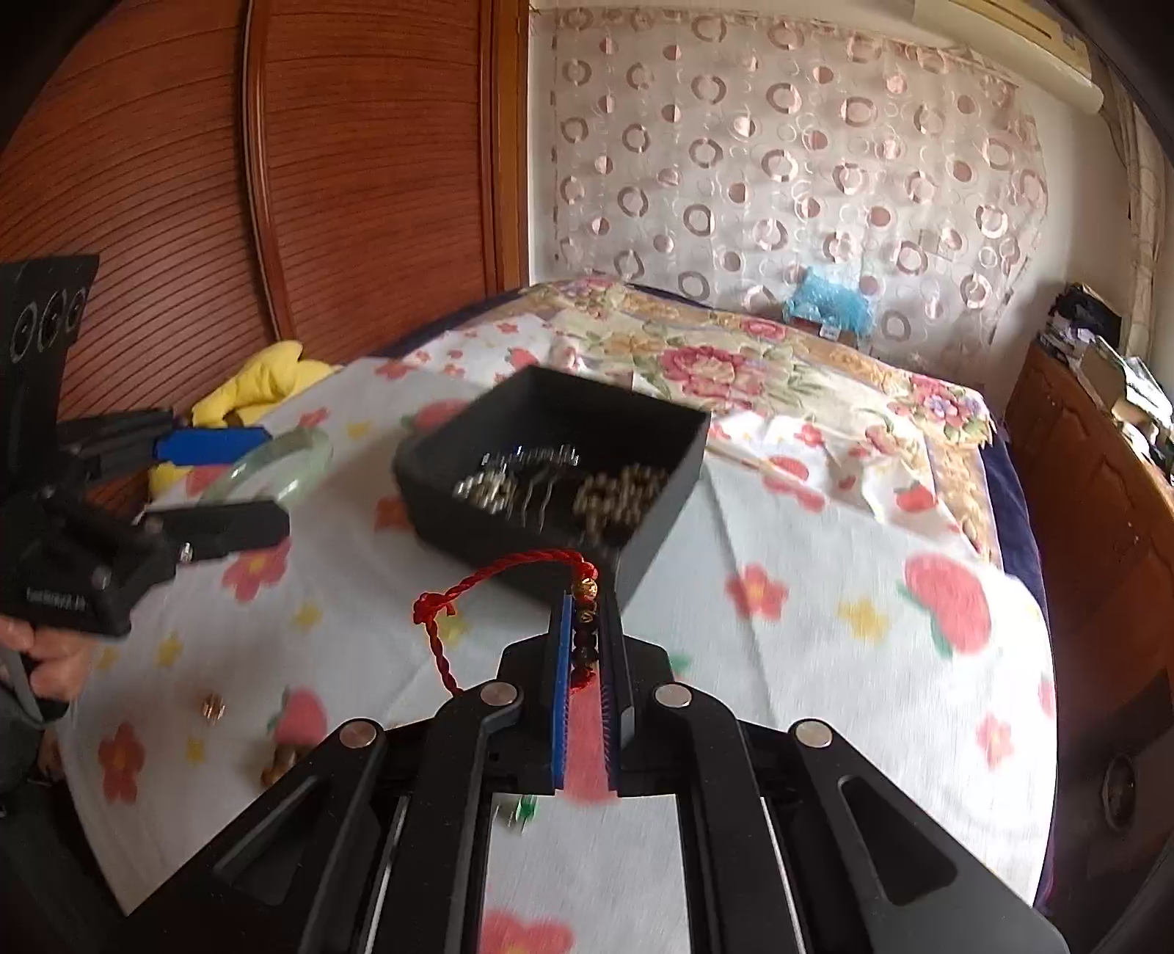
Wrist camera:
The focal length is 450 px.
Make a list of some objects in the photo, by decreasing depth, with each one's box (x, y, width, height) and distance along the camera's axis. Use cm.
- blue plastic package: [787, 269, 87, 70], 156.2 cm
- yellow plush toy: [149, 341, 186, 158], 53.1 cm
- black box: [393, 366, 317, 240], 28.6 cm
- brown bead: [572, 646, 27, 21], 11.3 cm

